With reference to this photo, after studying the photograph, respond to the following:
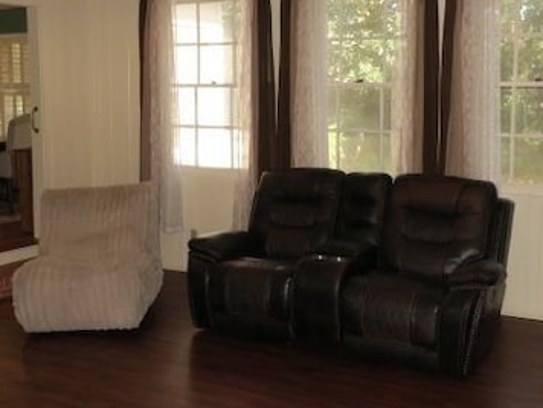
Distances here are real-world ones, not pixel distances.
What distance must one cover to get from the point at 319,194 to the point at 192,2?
7.04 feet

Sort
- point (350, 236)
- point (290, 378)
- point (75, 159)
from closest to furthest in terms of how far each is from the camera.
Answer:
point (290, 378) → point (350, 236) → point (75, 159)

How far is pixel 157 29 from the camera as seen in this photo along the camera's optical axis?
6.05 m

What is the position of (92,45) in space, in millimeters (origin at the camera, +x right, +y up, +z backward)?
(-1540, 1364, -6605)

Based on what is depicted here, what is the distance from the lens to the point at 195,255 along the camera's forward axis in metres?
4.69

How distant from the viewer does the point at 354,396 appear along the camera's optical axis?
380 centimetres

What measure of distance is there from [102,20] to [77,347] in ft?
10.2

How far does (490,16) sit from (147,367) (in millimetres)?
2963

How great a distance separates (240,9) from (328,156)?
133 centimetres

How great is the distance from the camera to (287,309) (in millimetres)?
4368

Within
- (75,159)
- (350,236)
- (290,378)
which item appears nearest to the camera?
(290,378)

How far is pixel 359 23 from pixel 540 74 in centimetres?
131

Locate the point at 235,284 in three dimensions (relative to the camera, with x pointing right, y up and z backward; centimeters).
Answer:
(-21, -46, -450)

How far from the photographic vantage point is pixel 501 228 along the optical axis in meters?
4.37

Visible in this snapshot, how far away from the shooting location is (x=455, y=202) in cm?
445

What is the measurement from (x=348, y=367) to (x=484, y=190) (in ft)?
4.16

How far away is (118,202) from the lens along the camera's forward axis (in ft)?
16.7

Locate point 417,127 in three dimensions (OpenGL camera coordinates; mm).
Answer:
(957, 501, -5036)

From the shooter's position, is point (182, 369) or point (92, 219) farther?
point (92, 219)

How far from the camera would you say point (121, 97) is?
6559mm

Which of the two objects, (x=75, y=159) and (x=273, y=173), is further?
(x=75, y=159)

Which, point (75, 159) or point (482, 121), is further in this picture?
point (75, 159)

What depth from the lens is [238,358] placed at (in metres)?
4.33
